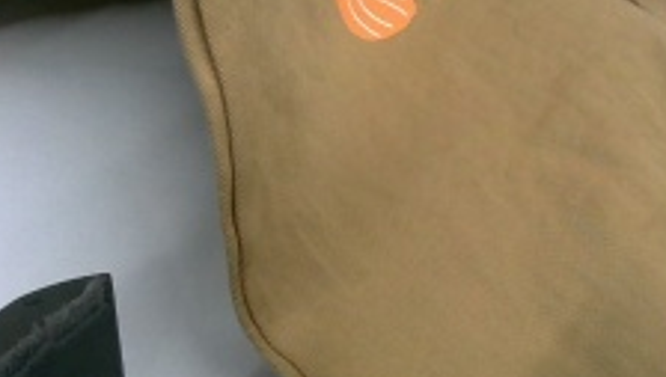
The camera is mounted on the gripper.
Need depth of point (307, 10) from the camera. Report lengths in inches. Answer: Roughly 6.6 inches from the viewpoint.
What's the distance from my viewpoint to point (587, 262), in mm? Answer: Roughly 145 millimetres.
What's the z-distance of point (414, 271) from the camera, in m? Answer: I'd estimate 0.140 metres.
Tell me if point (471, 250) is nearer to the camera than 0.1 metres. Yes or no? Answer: No
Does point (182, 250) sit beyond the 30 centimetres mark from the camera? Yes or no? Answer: No
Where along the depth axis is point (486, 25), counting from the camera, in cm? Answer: It's roughly 18.4 centimetres from the lens.
